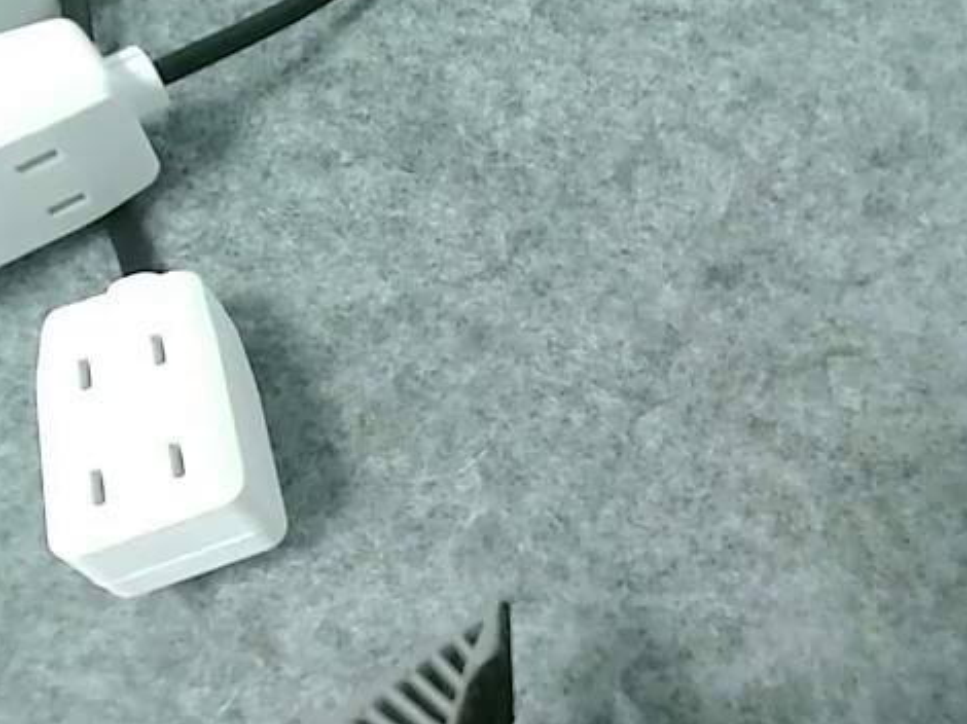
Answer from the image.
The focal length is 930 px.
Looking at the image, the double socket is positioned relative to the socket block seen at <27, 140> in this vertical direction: down.
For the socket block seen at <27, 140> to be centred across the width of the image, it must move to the right.
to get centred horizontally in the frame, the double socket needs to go right.
